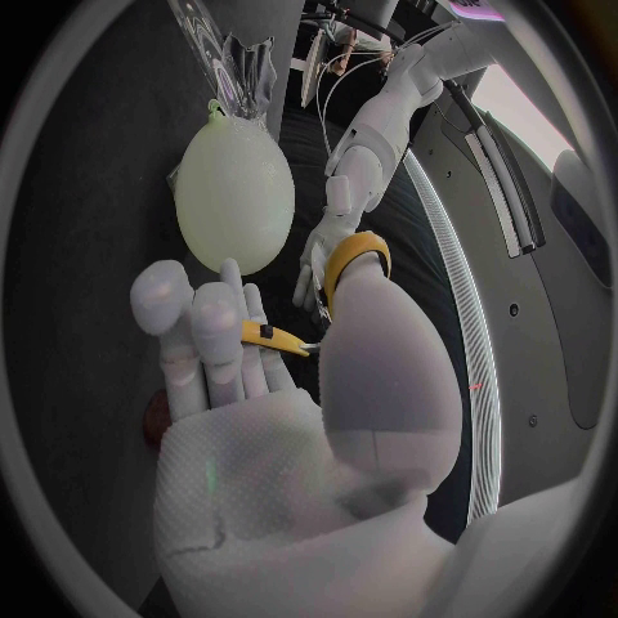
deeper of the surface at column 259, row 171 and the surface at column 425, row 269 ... The surface at column 425, row 269
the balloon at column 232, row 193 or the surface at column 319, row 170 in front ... The balloon at column 232, row 193
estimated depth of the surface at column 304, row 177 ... 121.2 cm
